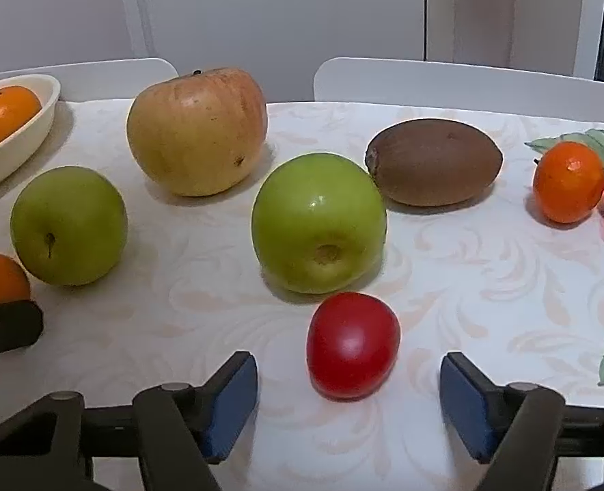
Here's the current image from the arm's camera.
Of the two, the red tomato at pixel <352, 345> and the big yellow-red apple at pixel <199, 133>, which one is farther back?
the big yellow-red apple
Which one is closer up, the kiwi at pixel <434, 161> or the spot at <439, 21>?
the kiwi at pixel <434, 161>
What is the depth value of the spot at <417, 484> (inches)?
5.4 in
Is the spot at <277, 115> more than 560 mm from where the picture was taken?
no
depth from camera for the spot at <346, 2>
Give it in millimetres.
1114 mm
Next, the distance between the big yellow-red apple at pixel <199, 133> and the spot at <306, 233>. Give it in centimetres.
8.9 cm
